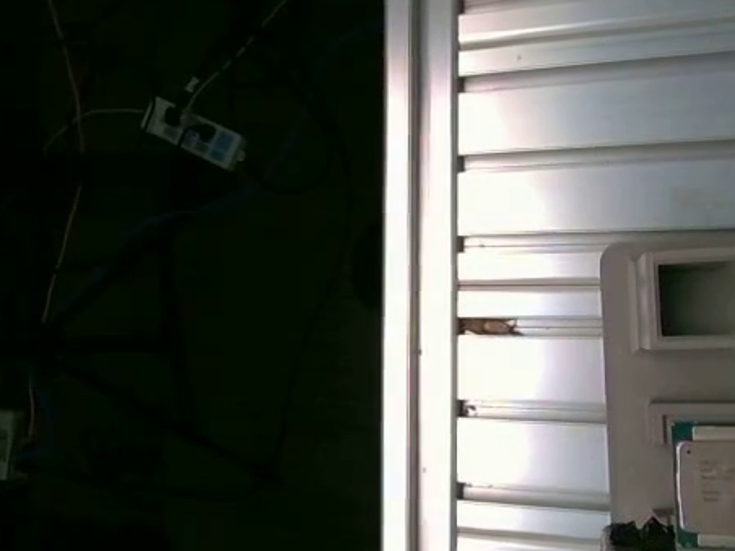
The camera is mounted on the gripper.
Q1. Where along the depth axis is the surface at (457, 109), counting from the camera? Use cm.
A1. 30.8cm

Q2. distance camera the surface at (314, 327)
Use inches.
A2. 45.8in

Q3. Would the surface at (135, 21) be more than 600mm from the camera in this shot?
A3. yes

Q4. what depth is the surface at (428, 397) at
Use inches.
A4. 11.8in

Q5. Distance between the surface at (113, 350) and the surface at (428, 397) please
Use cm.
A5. 115.0cm

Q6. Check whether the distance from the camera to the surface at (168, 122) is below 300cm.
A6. yes

